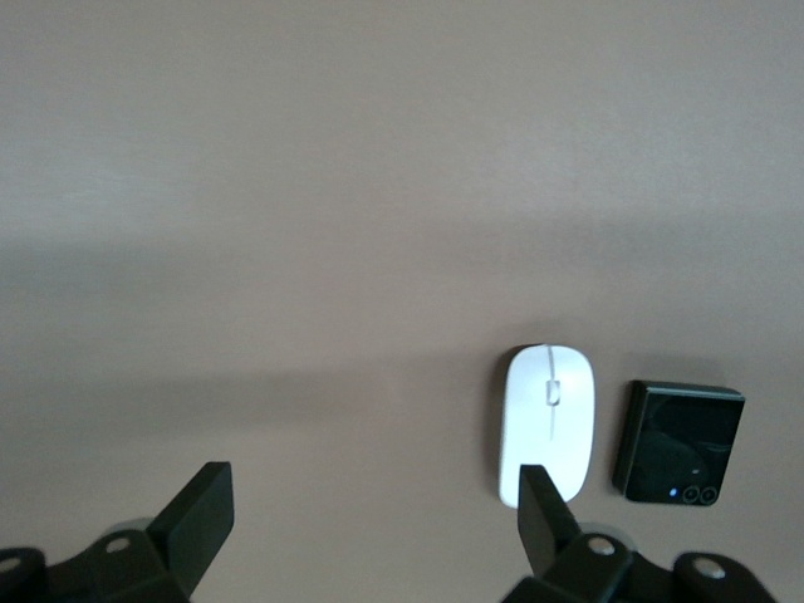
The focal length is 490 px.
my fingertips and the white mouse, less than 7.3 centimeters apart?
=> no
